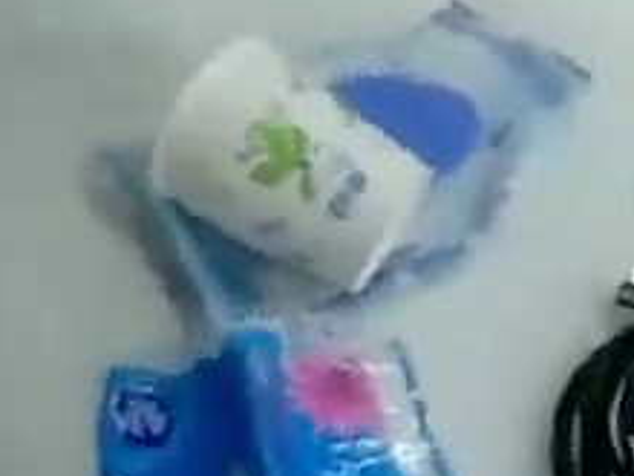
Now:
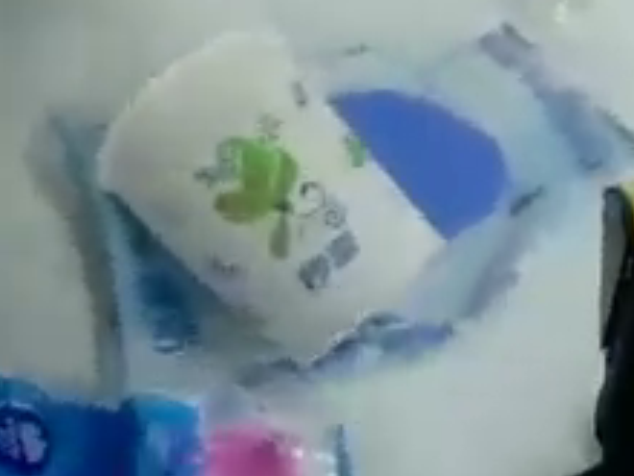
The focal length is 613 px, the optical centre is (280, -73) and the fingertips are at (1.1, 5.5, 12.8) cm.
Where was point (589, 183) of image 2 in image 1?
[552, 114]
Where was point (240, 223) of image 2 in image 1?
[273, 185]
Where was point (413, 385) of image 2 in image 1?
[446, 293]
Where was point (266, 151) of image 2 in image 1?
[280, 127]
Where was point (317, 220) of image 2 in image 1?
[332, 168]
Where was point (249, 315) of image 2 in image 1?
[296, 258]
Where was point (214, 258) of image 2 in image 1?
[258, 222]
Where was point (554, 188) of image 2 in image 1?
[522, 120]
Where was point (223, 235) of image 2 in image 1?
[262, 199]
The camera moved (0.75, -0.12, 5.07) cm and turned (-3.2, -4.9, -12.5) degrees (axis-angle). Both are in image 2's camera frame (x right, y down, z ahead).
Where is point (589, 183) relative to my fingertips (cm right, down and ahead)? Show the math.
Same point in image 1: (552, 114)
Lens distortion: too large to triangulate
Depth ≈ 20.8 cm
Right of the camera ≈ 12.4 cm
Down from the camera ≈ 10.3 cm
Offset = (right, down, depth) − fingertips = (12.4, 10.3, 20.8) − (1.1, 5.5, 12.8) = (11.3, 4.8, 8.0) cm
Between the fingers? no
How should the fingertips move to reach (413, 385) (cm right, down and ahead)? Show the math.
Same point in image 1: (446, 293)
Lens distortion: too large to triangulate
Depth ≈ 14.7 cm
Right of the camera ≈ 4.1 cm
Down from the camera ≈ 14.1 cm
Offset = (right, down, depth) − fingertips = (4.1, 14.1, 14.7) − (1.1, 5.5, 12.8) = (3.0, 8.6, 1.9) cm
Between the fingers? no
